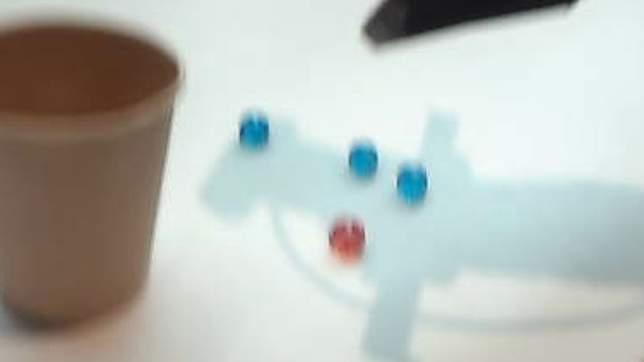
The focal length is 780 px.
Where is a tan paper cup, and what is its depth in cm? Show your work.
Location: (52, 114)
Opposite edges: (29, 25), (133, 294)
Size in the image = sqrt((133 - 29)^2 + (294 - 25)^2) = 288 px
Real size ≈ 10.2 cm
Depth = focal length * real size / size in the image = 780 * 10.2 / 288 = 27.6 cm
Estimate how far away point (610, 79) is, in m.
0.511
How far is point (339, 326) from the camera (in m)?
0.298
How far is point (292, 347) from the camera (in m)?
0.286
